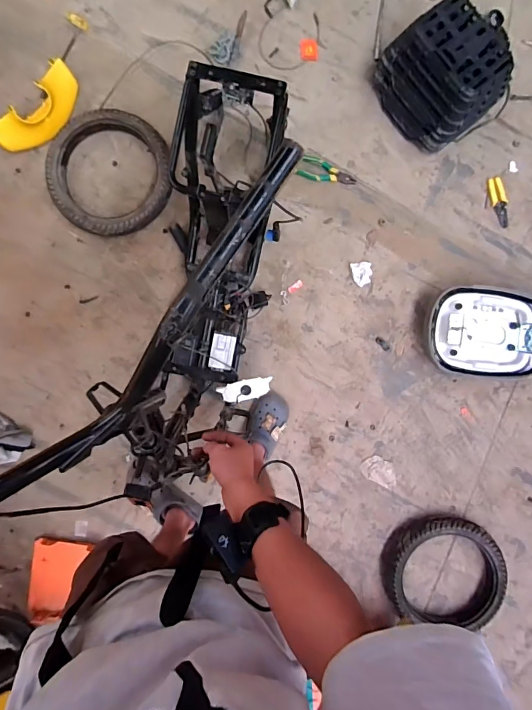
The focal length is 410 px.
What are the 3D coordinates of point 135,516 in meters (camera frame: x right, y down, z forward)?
(-0.398, 0.492, 1.247)

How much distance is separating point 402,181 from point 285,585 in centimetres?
125.2

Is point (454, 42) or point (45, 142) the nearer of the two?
point (454, 42)

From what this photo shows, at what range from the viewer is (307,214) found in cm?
128.4

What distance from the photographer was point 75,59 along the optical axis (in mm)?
1260

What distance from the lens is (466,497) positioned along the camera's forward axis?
1344mm

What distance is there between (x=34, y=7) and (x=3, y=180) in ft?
1.764

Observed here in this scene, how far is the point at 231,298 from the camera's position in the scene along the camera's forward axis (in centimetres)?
121.2

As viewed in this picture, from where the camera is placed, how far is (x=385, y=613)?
1287 mm

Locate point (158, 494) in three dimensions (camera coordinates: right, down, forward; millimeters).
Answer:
(-313, 406, 1191)

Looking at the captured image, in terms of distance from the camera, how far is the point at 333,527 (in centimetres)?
130.8

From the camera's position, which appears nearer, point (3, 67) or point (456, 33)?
point (456, 33)

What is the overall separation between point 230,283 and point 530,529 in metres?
1.281

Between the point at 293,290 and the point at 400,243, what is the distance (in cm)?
37.8

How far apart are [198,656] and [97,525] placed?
1.043 m

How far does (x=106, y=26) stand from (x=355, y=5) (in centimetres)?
78.3

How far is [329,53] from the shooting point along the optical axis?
129.1 centimetres

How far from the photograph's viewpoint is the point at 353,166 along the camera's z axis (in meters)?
1.305

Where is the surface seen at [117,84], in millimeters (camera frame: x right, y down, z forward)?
(-457, -831, 1257)

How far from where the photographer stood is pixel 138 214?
121.2cm
